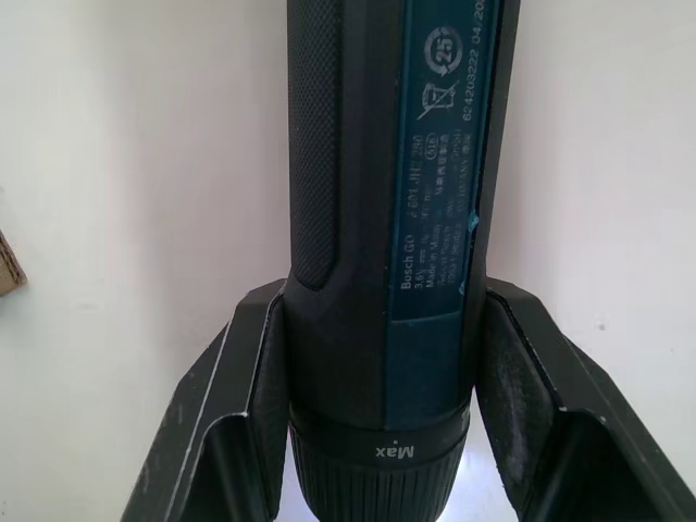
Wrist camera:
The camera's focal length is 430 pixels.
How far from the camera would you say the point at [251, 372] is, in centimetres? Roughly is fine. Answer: 6
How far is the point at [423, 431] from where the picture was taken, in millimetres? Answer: 76
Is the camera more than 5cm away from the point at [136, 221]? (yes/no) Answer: Yes
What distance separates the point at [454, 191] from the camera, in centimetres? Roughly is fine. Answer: 6
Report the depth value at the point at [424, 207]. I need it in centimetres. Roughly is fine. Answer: 6
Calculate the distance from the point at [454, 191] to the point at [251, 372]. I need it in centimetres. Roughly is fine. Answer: 4
